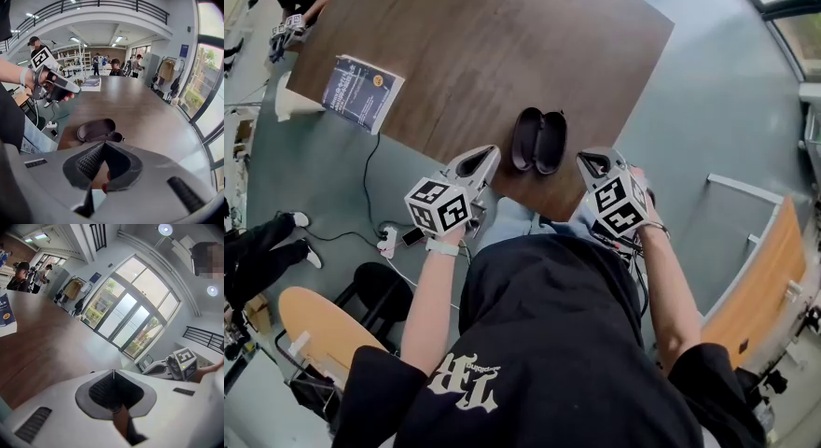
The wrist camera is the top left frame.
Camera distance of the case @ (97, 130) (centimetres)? It's 29.0 centimetres away.
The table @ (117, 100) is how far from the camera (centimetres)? Depth: 49.6 centimetres.
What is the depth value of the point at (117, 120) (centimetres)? 36.1 centimetres, roughly.
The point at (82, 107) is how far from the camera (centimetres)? It's about 39.8 centimetres away.
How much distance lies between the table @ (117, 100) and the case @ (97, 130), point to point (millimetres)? About 286 millimetres, straight-line.
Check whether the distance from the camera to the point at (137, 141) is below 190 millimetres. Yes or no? No
